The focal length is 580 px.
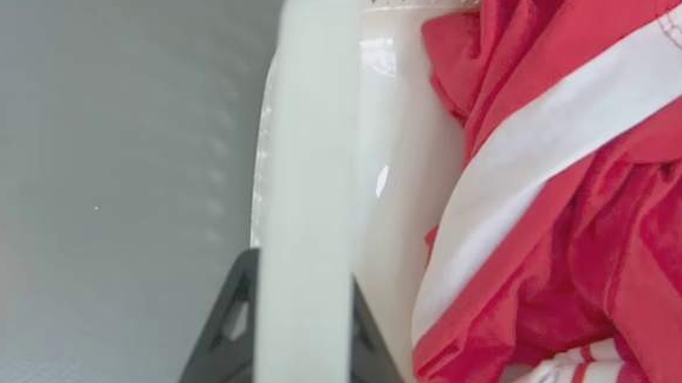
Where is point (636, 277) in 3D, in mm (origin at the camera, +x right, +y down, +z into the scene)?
(84, 25, 174)

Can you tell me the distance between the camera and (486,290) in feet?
0.589

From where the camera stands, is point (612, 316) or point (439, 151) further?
point (439, 151)

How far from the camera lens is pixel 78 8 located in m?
0.197

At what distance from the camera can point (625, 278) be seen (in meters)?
0.174

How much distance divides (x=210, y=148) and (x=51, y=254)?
0.231 ft

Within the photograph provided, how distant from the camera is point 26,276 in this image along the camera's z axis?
196 mm

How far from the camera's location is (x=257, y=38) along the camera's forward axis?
21.8 centimetres

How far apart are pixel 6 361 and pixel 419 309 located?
0.149 meters

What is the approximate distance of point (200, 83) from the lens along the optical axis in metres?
0.212

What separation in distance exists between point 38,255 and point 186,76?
0.279 feet

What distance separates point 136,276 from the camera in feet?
0.683

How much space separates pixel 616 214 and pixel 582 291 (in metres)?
0.025

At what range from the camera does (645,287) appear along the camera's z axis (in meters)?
0.174

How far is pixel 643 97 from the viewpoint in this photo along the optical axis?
0.587 ft

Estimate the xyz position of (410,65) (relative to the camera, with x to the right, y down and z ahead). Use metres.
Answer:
(0.023, -0.043, 0.205)

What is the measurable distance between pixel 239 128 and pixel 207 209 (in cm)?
3.3

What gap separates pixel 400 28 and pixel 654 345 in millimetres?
125

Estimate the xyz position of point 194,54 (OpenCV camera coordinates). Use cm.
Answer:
(-5.4, -5.0, 21.1)
